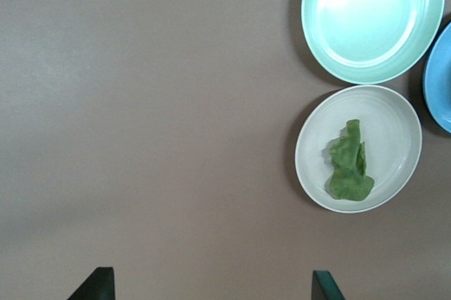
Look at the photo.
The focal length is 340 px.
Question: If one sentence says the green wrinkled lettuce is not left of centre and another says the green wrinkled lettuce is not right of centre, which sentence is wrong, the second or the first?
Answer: The second.

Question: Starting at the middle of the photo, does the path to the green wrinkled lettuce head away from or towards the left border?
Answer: Away from.

